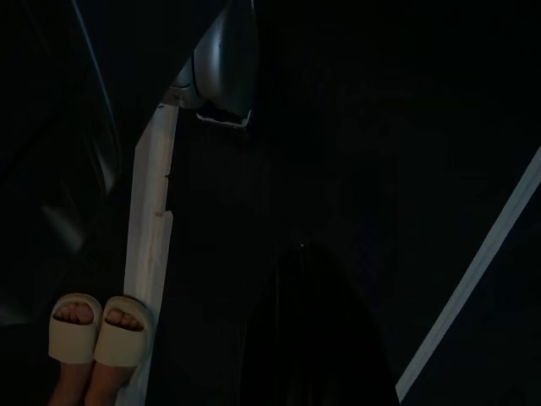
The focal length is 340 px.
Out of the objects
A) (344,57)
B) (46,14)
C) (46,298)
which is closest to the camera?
(46,14)

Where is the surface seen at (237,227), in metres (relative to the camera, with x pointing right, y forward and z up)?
(-0.059, 0.619, -0.055)

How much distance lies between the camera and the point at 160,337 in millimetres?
726

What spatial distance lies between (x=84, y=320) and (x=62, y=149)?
2.351 ft

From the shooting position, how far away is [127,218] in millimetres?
631

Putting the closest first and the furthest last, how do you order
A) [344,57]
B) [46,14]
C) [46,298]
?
[46,14] → [46,298] → [344,57]

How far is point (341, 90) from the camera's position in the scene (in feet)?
1.692

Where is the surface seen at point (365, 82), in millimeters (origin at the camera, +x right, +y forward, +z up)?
(146, 510, 174)

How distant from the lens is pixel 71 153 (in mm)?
126

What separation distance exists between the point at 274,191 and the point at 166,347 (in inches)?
17.03

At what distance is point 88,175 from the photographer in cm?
13.7

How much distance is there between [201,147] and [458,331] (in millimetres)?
622

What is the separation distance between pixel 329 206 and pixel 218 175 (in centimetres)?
19.8

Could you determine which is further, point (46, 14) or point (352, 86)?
point (352, 86)

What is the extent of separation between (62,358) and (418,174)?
78.9 cm

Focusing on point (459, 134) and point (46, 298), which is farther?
point (459, 134)

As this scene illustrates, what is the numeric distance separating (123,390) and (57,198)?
32.97 inches

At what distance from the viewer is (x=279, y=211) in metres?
0.596

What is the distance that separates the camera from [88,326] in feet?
2.311

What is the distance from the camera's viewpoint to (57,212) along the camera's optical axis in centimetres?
12.7

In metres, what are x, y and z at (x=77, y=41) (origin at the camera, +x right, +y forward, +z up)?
(-0.064, 0.113, 0.052)

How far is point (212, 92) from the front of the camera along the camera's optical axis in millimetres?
248
